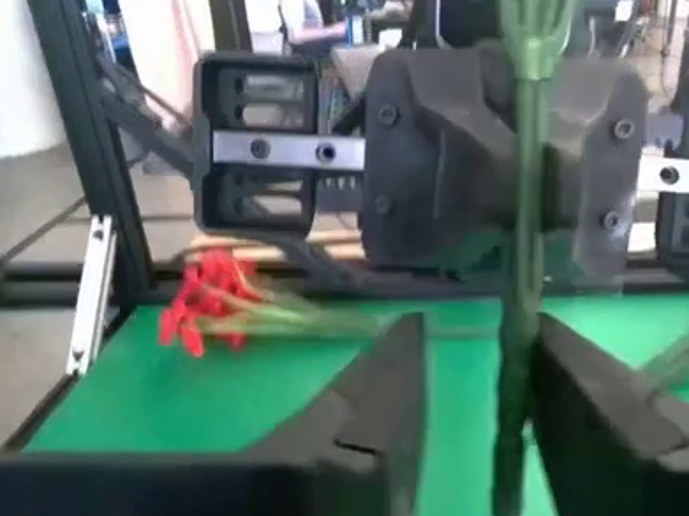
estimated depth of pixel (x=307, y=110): 17.9 cm
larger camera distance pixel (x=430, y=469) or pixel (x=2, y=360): pixel (x=2, y=360)
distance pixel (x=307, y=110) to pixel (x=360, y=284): 42.9 cm
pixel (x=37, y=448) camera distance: 46.7 cm
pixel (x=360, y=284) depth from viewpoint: 60.1 cm
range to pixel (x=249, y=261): 65.0 cm
